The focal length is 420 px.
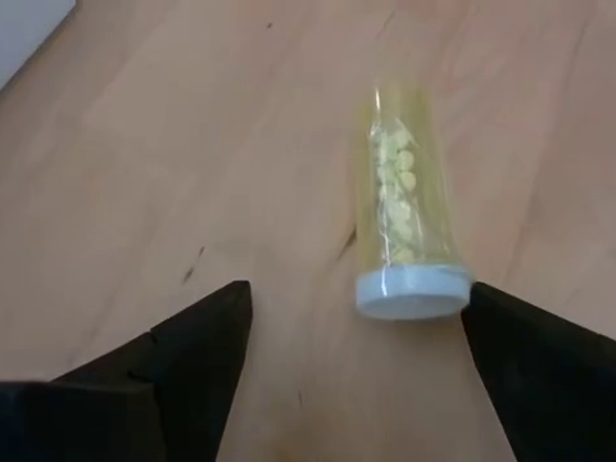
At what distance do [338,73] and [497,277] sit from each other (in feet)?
0.273

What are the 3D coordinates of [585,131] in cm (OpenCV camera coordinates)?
(9.0, -3.2, 13.2)

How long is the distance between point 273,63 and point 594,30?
11.8 centimetres

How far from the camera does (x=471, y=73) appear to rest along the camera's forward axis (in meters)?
0.141

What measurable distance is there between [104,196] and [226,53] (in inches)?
2.54

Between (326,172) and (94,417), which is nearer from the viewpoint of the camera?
(94,417)

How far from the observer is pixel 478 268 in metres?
0.114

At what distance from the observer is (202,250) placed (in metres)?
0.116

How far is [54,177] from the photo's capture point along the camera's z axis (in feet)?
0.411

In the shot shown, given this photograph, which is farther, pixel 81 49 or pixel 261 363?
pixel 81 49

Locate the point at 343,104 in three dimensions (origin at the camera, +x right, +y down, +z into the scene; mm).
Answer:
(12, -41, 136)

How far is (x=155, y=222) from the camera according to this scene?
11.9cm

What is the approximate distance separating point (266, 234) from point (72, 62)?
9.4cm

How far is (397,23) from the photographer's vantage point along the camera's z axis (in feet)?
0.494

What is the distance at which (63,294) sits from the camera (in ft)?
0.365

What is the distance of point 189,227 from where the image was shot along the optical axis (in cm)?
11.9

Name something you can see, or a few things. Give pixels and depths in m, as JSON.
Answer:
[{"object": "pale yellow medicine bottle", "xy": [411, 211], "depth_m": 0.110}]

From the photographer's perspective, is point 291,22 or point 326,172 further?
point 291,22
